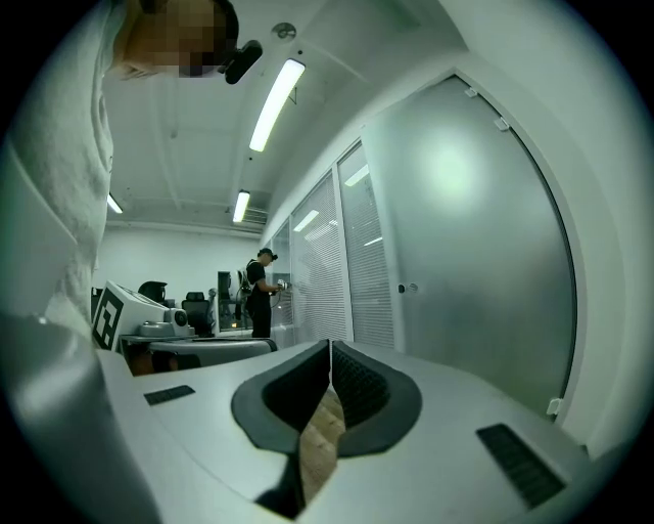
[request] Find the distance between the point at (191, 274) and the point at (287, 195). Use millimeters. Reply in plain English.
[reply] The straight-line distance between the point at (191, 274) and the point at (287, 195) is 3738 mm.
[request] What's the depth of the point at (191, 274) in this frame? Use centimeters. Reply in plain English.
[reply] Measured from the camera, the point at (191, 274) is 362.4 cm away.
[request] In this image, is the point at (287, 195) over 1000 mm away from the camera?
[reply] yes
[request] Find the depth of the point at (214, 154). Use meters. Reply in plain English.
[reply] In this image, the depth of the point at (214, 154) is roughly 2.238 m.
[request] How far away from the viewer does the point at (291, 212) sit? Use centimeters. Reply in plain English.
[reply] The point at (291, 212) appears at a camera distance of 234.8 cm.
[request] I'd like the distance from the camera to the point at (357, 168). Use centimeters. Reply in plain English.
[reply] The depth of the point at (357, 168) is 117.6 cm.
